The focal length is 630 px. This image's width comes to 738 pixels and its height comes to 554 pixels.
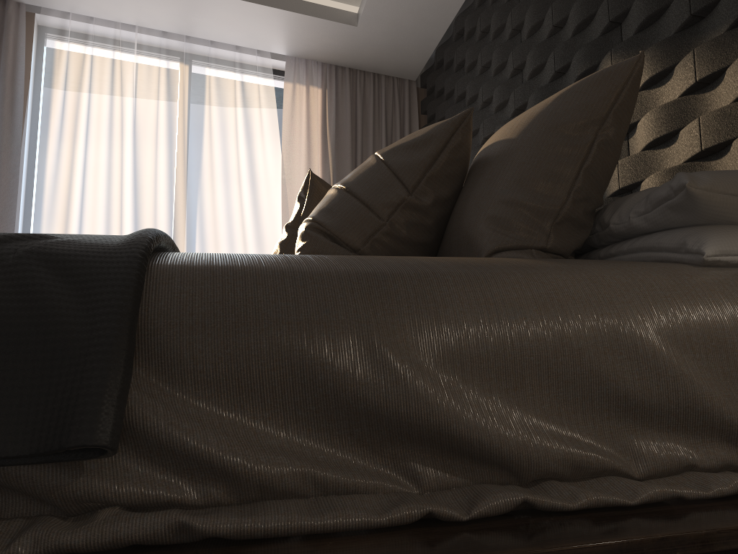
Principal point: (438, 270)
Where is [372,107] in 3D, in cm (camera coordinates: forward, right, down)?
(450, -47, -116)

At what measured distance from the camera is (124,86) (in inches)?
152

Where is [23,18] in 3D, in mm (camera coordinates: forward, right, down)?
(3610, -2363, -1435)

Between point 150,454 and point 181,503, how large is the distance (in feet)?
0.20

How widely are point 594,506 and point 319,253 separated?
2.91 ft

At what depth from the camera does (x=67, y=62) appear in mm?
3688

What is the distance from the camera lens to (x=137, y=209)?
3.75 metres

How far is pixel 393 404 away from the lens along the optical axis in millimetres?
733

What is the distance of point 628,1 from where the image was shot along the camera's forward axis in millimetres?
2118

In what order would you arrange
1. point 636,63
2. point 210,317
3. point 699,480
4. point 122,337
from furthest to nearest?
point 636,63, point 699,480, point 210,317, point 122,337

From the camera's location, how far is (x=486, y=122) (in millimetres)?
3306

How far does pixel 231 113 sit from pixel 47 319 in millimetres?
3705

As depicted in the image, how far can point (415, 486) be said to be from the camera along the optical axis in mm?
748

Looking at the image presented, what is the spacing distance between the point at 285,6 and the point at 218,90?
743 mm

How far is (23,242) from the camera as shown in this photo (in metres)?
0.71

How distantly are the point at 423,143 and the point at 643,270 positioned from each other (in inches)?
26.9

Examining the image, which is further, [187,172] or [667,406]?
[187,172]

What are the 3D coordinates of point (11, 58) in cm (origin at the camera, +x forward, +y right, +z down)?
(354, -238, -118)

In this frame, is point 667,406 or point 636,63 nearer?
point 667,406

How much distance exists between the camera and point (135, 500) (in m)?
0.63

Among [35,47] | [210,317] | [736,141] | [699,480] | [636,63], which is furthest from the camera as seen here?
[35,47]

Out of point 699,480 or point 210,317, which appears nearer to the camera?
point 210,317

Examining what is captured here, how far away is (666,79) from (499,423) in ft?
5.06
